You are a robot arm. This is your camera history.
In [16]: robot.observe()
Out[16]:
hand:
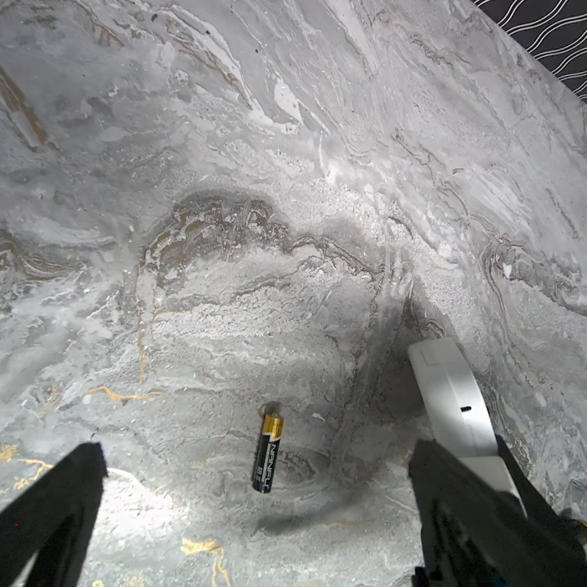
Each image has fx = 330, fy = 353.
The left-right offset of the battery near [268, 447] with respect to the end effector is 0.6 centimeters right.
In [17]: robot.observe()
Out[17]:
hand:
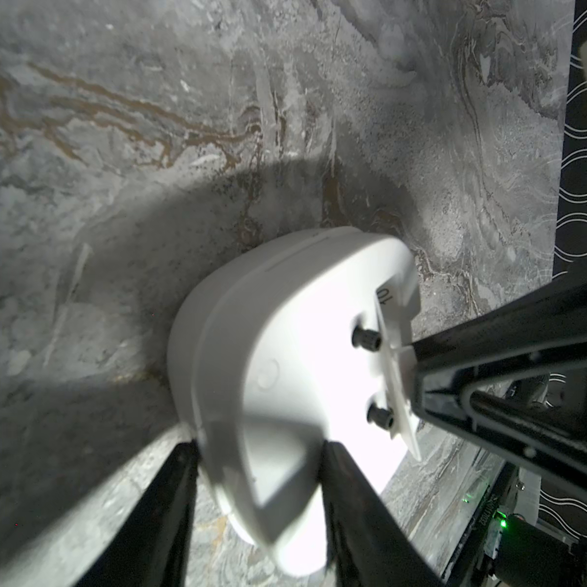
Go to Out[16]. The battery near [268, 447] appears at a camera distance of 23.8 centimeters.
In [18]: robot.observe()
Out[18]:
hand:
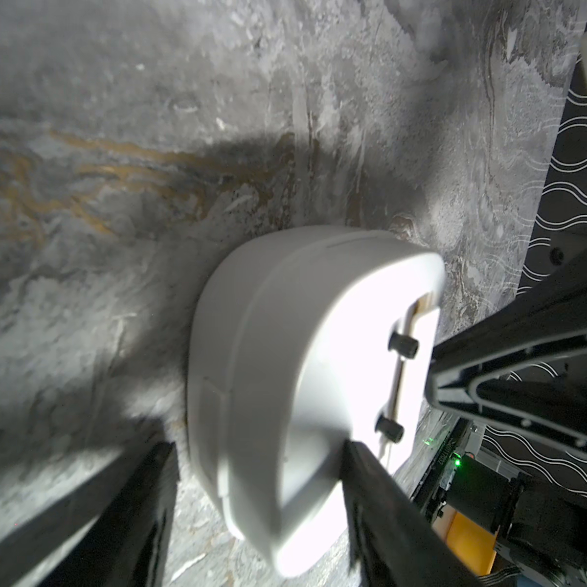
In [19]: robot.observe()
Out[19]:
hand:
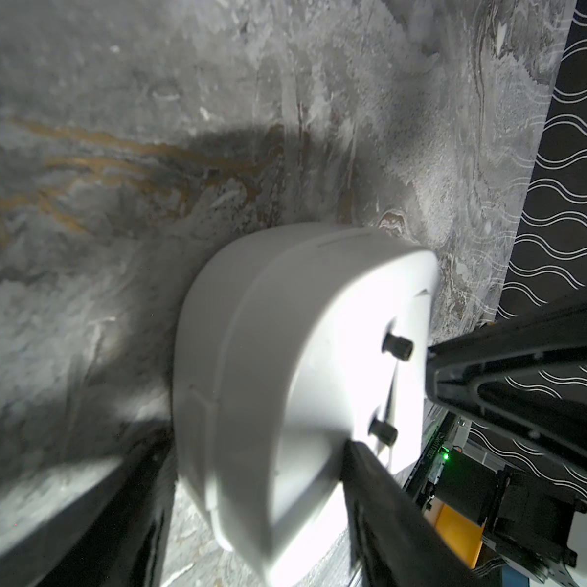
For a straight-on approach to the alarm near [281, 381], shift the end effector 0.4 centimeters right and 4.3 centimeters up.
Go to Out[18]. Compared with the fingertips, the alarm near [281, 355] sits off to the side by 0.4 centimeters right.
